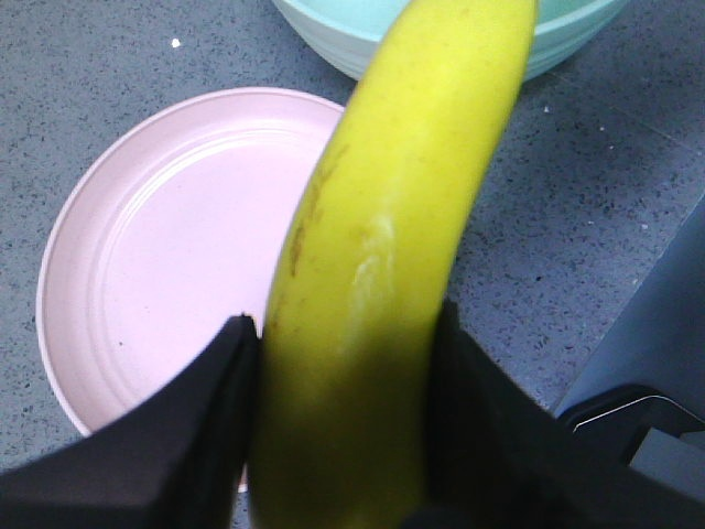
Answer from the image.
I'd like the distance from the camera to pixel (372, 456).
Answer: 4.0 inches
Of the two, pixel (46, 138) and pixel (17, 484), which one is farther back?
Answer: pixel (46, 138)
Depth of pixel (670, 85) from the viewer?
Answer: 11.4 inches
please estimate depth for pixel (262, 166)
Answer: 11.8 inches
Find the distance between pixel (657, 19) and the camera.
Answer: 12.0 inches
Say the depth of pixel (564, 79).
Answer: 11.8 inches
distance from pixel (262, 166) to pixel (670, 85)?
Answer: 8.8 inches
